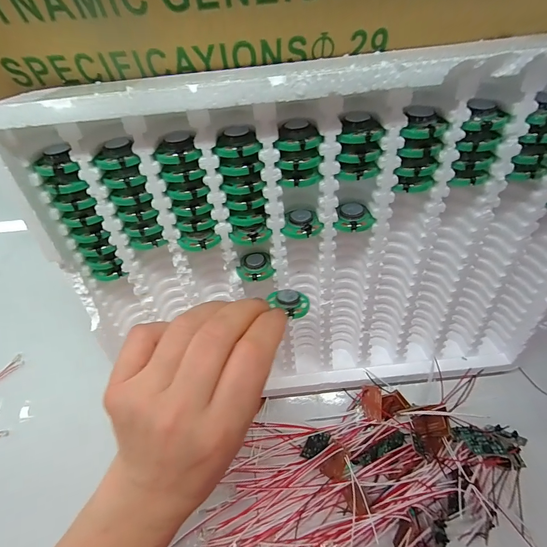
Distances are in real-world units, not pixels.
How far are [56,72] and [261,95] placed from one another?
11.6 cm

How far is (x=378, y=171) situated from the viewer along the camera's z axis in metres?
0.19

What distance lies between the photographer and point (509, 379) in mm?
314

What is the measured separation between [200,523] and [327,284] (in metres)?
0.23

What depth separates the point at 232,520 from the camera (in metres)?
0.28

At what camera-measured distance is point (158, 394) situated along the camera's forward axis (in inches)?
6.26

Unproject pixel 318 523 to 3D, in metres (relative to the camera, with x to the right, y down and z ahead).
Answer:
(0.037, 0.207, 0.275)

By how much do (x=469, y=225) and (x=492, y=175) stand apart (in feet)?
0.12

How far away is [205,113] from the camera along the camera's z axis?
164 mm

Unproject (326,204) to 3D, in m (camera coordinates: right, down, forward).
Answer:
(0.032, -0.041, 0.200)

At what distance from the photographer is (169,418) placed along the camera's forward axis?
0.15 meters

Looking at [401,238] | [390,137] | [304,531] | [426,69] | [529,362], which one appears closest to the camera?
[426,69]

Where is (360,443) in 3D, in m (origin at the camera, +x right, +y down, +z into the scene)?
(0.076, 0.147, 0.288)

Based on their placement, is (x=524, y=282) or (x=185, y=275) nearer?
(x=185, y=275)

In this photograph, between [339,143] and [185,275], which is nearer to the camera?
[339,143]

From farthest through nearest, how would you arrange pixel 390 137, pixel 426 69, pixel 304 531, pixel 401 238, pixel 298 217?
pixel 304 531
pixel 401 238
pixel 298 217
pixel 390 137
pixel 426 69

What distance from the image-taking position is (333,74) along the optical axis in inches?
5.73

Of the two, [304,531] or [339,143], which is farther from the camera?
[304,531]

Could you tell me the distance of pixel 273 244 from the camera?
0.22 metres

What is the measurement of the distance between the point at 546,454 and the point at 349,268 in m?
0.25

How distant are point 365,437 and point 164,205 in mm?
250

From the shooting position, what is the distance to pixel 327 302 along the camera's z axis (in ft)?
0.82

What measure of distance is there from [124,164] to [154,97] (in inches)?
1.69
